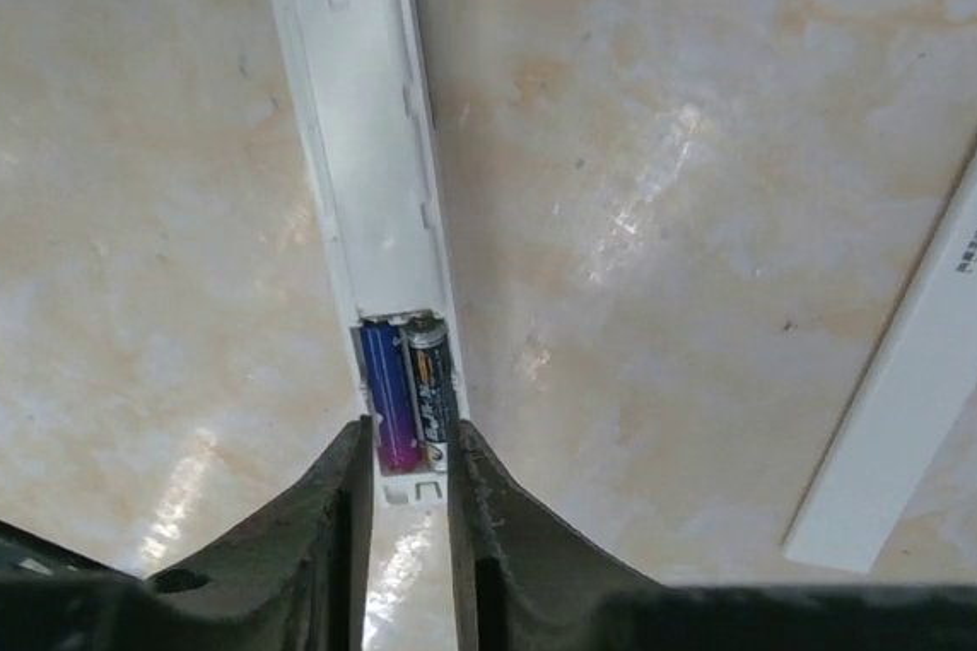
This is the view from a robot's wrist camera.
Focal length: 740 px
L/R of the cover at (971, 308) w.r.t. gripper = right
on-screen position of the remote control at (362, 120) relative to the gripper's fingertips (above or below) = above
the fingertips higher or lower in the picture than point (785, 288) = lower
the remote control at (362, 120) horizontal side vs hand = left
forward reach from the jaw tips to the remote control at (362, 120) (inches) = 2.3
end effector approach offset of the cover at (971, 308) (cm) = 4.9
